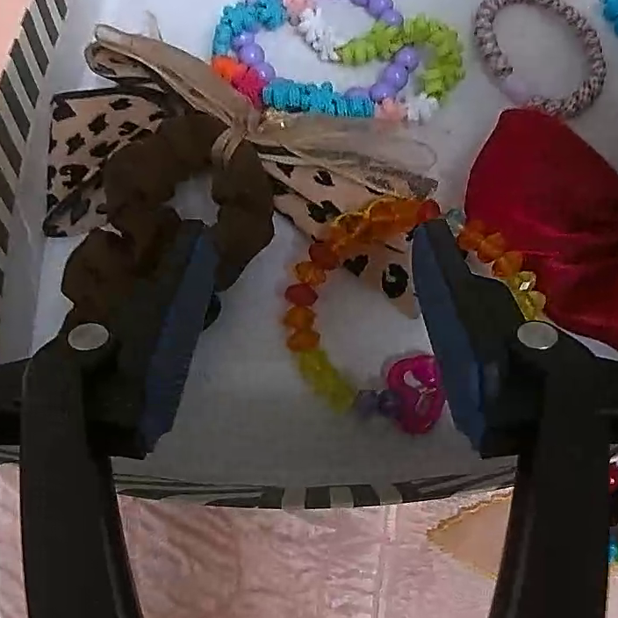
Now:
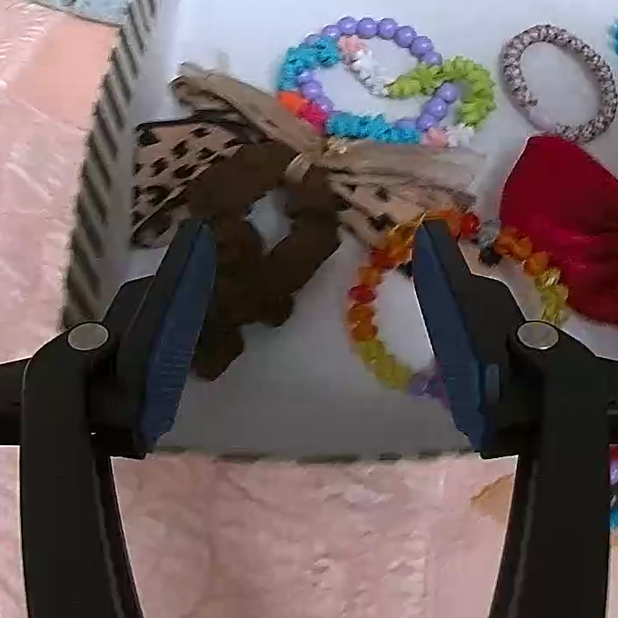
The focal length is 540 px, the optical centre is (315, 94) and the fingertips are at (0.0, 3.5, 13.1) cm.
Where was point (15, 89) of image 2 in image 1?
out of view
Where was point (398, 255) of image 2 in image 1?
[342, 250]
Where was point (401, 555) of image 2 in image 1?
[346, 593]
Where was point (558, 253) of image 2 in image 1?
[535, 250]
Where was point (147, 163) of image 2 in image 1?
[63, 140]
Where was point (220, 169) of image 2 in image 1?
[141, 146]
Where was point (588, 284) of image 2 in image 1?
[570, 289]
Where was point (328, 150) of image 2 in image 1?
[264, 124]
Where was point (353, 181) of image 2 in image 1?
[290, 161]
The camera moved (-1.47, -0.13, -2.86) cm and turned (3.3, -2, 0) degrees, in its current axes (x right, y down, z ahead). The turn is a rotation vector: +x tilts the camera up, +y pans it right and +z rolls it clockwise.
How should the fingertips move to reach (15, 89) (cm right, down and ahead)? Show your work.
Same point in image 1: out of view, so can't triangulate
Depth ≈ 22.7 cm
Right of the camera ≈ -14.2 cm
Down from the camera ≈ -0.2 cm
From the fingertips = (right, down, depth) − fingertips = (-14.2, -0.2, 22.7) − (0.0, 3.5, 13.1) = (-14.2, -3.7, 9.6) cm
Would closing now pinch that exact spot? no
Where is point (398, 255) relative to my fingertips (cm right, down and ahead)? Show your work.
Same point in image 1: (342, 250)
Lens distortion: small
Without the rotation = (342, 250) rotated by (-3.3, 2, 0) degrees = (362, 285)
Parallax in x = 362 − 398 = -36 px
Pixels from centre = 362 − 315 = 47 px
Depth = (focal length × move right − pixels from centre × move ahead) ÷ parallax = (540 × (-1.47) − 47 × (-2.86)) ÷ (-36) = (-793.8 − (-134.42)) ÷ (-36) = -659.38 ÷ (-36) = 18.3 cm
Right of the camera ≈ 2.9 cm
Down from the camera ≈ 5.7 cm
From the fingertips = (right, down, depth) − fingertips = (2.9, 5.7, 18.3) − (0.0, 3.5, 13.1) = (2.9, 2.2, 5.2) cm
Would closing now pinch that exact spot? no
